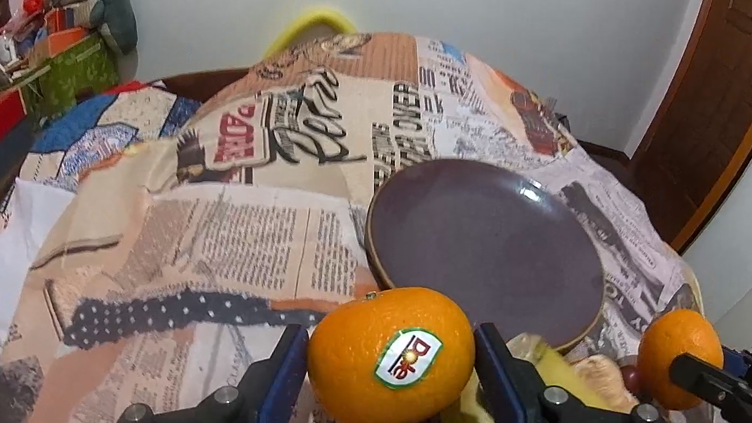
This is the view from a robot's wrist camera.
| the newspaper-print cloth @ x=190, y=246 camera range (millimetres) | 194 |
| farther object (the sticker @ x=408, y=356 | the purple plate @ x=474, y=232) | purple plate |
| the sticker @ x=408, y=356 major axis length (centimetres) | 1.9 |
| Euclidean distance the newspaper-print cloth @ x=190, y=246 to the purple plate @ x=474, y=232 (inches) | 8.4 |
